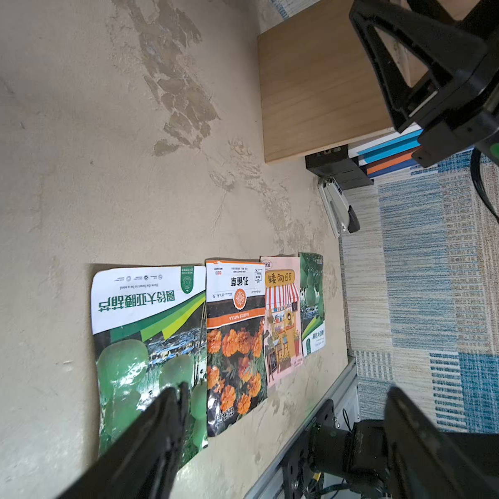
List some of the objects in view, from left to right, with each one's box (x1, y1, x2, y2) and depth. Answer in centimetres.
green seed packet: [91, 266, 208, 466], 24.1 cm
green seed packet: [299, 252, 326, 356], 53.4 cm
black box: [305, 145, 373, 190], 56.3 cm

